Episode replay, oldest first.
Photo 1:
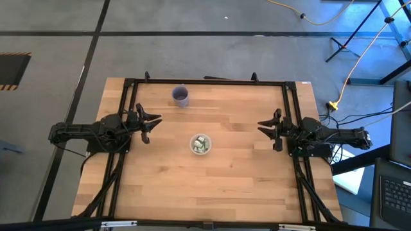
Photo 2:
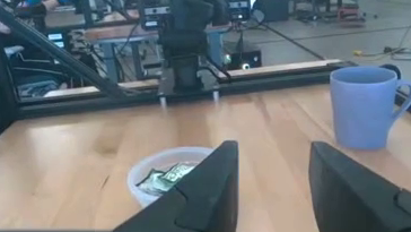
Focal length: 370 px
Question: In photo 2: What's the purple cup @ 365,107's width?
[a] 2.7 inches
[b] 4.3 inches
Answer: [b]

